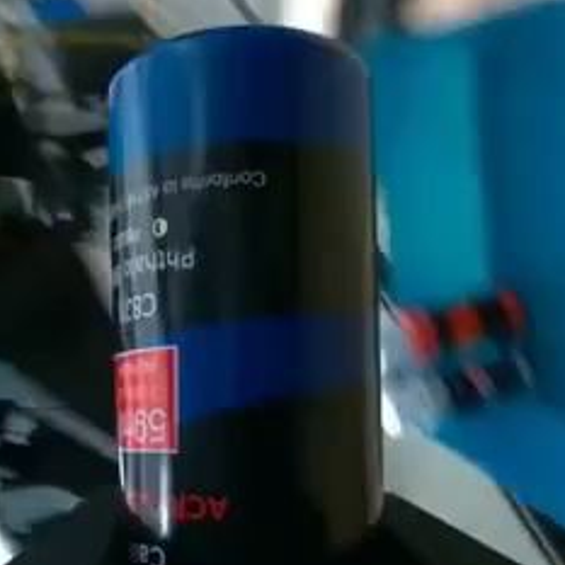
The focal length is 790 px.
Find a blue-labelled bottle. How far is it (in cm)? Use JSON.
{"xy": [241, 120], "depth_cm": 8.7}
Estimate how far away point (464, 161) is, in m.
0.500
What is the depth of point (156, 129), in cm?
9.1
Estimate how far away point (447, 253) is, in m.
0.522
